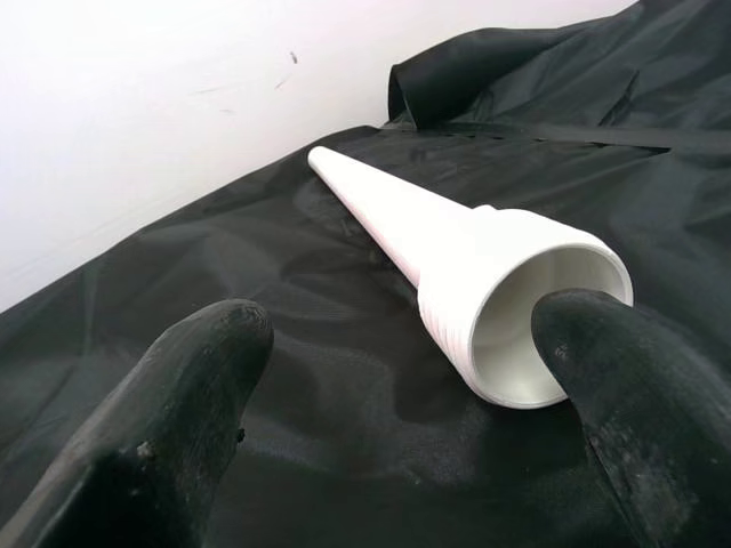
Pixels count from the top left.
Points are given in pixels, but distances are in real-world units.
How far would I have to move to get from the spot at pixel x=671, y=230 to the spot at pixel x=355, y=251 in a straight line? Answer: around 12.3 cm
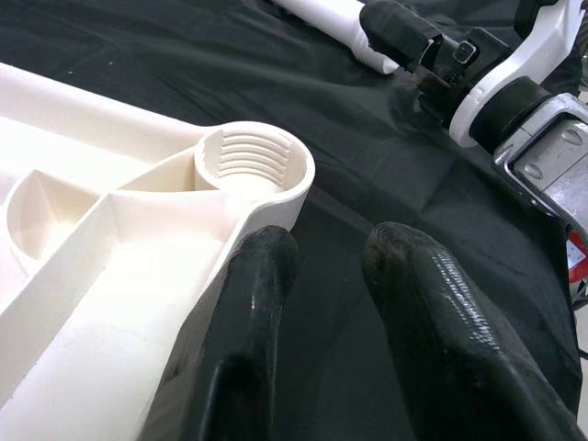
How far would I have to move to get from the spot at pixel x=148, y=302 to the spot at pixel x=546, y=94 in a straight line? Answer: around 21.8 cm
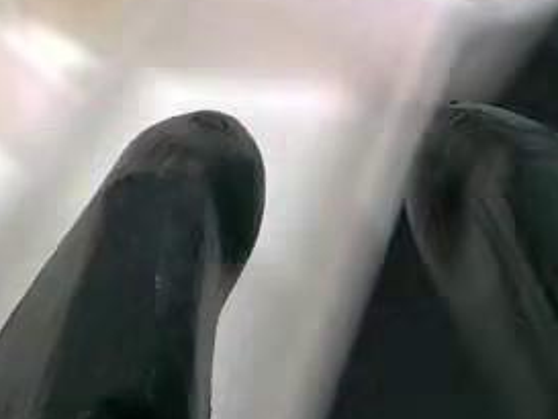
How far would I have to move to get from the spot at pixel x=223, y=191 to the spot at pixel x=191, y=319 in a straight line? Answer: around 2.0 cm
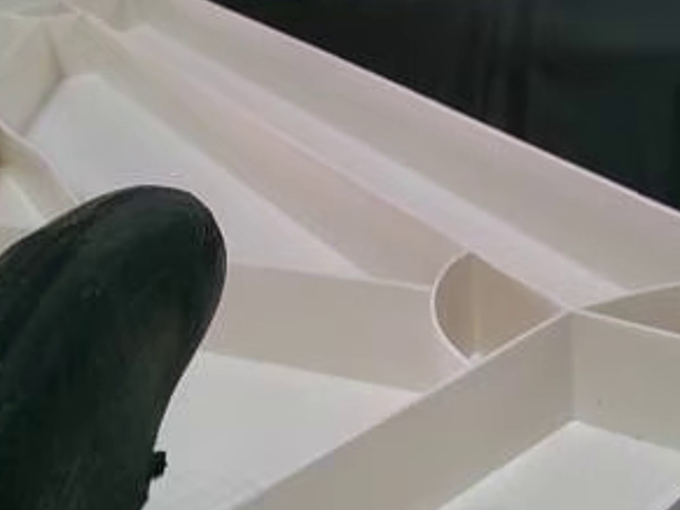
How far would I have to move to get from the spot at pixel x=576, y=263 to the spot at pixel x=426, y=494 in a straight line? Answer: around 8.6 cm
